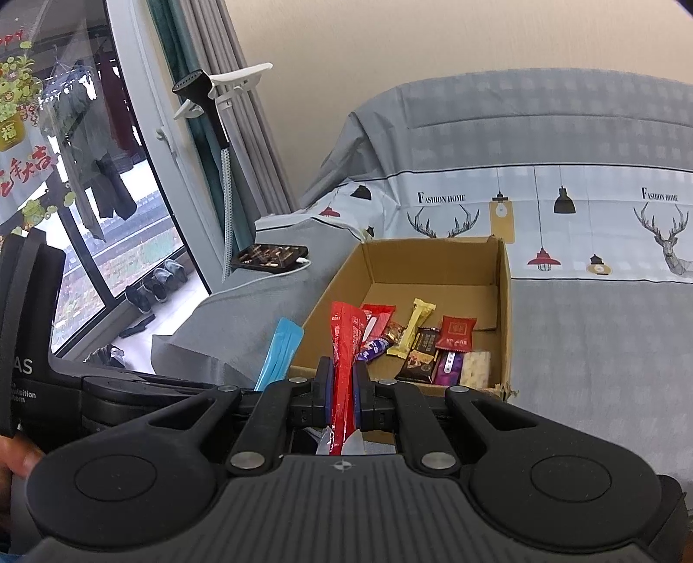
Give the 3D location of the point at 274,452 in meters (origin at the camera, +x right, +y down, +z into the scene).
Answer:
(-0.014, 0.034, 0.060)

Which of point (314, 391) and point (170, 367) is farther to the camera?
point (170, 367)

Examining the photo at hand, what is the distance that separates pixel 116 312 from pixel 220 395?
263.9 cm

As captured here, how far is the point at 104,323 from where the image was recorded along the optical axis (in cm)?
197.1

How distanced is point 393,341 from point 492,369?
16.2cm

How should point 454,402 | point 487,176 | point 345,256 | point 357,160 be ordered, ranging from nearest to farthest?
1. point 454,402
2. point 345,256
3. point 487,176
4. point 357,160

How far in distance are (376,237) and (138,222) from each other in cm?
244.4

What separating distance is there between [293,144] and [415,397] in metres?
1.20

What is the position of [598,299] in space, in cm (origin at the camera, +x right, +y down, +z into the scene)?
(48.9, 1.9, 48.1)

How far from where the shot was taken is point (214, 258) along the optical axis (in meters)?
1.24

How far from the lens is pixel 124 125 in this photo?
3.582 ft

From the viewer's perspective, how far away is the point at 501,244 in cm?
50.9

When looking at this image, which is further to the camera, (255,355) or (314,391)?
(255,355)

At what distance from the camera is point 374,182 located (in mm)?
844

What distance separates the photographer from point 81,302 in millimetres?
1885

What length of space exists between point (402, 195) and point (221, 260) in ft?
2.60

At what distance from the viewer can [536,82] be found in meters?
0.57

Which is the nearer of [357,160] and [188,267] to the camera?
[357,160]

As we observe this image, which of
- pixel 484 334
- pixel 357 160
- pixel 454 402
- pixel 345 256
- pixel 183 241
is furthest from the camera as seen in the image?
pixel 183 241

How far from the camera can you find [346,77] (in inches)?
35.07

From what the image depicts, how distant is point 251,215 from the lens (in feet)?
3.37

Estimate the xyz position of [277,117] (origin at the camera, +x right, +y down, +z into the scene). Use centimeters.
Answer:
(-25.0, -65.0, 108.2)

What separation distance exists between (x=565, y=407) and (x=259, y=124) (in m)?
1.23
